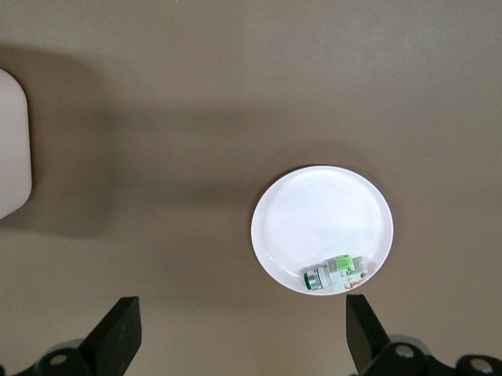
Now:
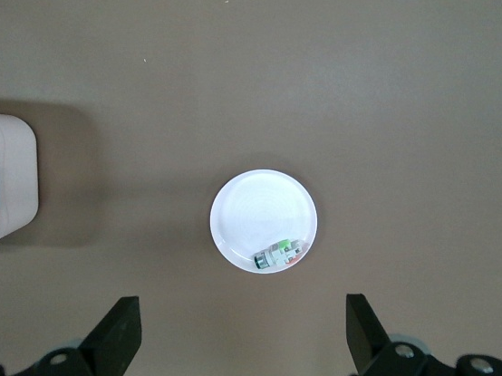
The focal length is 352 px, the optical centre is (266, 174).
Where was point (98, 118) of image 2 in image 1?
[109, 76]
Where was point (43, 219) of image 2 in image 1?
[40, 201]
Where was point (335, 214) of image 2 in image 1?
[415, 229]
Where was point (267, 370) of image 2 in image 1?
out of view
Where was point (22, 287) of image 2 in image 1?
[15, 278]
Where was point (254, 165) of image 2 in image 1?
[315, 158]
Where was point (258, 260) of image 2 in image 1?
[309, 279]
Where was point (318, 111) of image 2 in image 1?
[414, 91]
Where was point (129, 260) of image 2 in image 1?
[144, 260]
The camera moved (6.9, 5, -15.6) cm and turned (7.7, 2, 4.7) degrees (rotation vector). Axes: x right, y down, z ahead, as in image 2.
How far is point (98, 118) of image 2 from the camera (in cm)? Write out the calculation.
In image 1: (109, 76)
Lens distortion: small
Corrected for the turn = (109, 76) rotated by (-7.7, -2, -4.7) degrees = (93, 138)
Disparity in y = 138 - 118 = 20 px
Pixels from centre = 138 - 174 = -36 px
Depth = (focal length * move down - pixels from centre * move ahead) / disparity = (352 * 5 - (-36) * (-15.6)) / 20 = (1760 - 561.6) / 20 = 1198.4 / 20 = 59.9 cm
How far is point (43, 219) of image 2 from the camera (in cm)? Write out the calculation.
In image 1: (40, 201)
Lens distortion: small
Corrected for the turn = (40, 201) rotated by (-7.7, -2, -4.7) degrees = (22, 271)
Disparity in y = 271 - 219 = 52 px
Pixels from centre = 271 - 174 = 97 px
Depth = (focal length * move down - pixels from centre * move ahead) / disparity = (352 * 5 - 97 * (-15.6)) / 52 = (1760 - (-1513.2)) / 52 = 3273.2 / 52 = 62.9 cm
